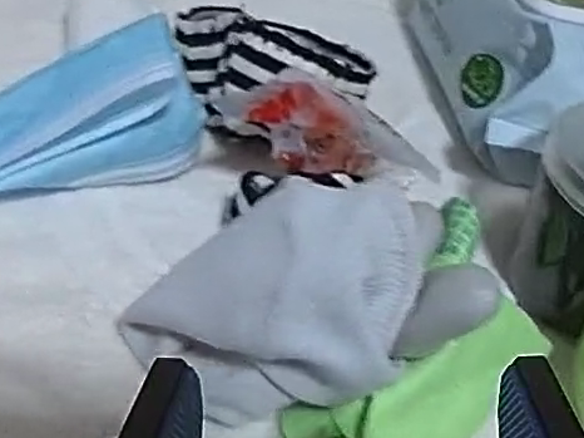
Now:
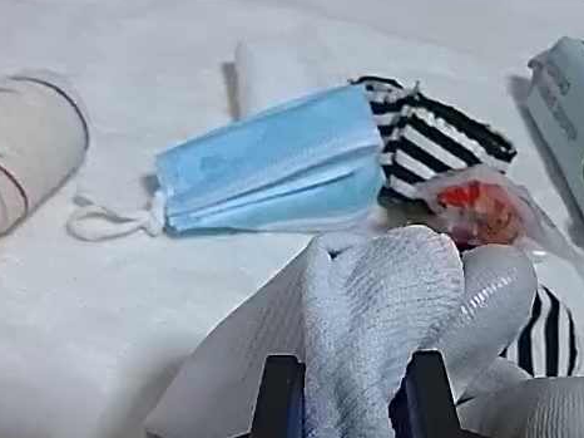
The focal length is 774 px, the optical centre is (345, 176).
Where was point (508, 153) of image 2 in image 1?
[365, 74]
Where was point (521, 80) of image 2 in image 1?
out of view
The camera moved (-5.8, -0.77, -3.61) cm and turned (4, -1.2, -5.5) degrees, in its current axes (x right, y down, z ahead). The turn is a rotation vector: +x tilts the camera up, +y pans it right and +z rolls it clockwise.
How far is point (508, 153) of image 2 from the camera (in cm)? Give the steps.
Match in image 1: (365, 74)
Lens distortion: small
Corrected for the turn = (365, 74) rotated by (-4, 1.2, 5.5) degrees = (388, 132)
Disparity in x = 388 - 508 = -120 px
Pixels from centre = 388 - 345 = 43 px
Depth = (focal length * move right - pixels from centre * move ahead) / disparity = (774 * (-5.8) - 43 * (-3.61)) / (-120) = (-4489.2 - (-155.23)) / (-120) = -4333.97 / (-120) = 36.1 cm
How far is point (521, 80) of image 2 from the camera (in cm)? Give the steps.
Match in image 1: out of view, so can't triangulate
Depth by eye ≈ 48.4 cm
